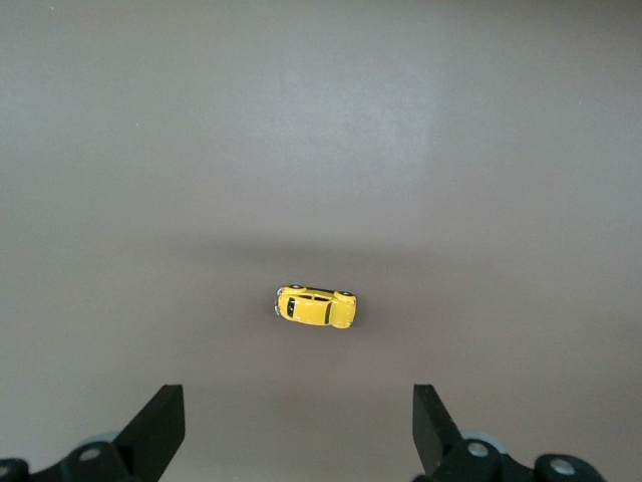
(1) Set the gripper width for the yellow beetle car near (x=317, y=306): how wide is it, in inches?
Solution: around 1.9 in
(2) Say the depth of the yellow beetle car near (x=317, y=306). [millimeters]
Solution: around 506 mm
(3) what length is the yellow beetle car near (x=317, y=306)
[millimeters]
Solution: around 109 mm
